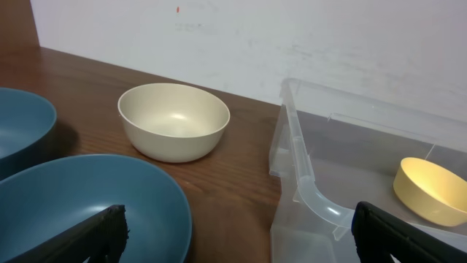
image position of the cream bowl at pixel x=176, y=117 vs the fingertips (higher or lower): higher
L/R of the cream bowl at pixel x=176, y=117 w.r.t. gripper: left
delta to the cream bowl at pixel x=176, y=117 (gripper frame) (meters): left by 0.109; down by 0.096; forward by 0.335
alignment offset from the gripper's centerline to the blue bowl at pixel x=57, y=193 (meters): left by 0.182; down by 0.090
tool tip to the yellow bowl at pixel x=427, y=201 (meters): 0.380
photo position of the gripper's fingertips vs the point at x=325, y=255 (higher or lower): higher
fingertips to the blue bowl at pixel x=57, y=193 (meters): 0.235
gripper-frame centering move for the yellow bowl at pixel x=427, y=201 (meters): right by 0.280; down by 0.169
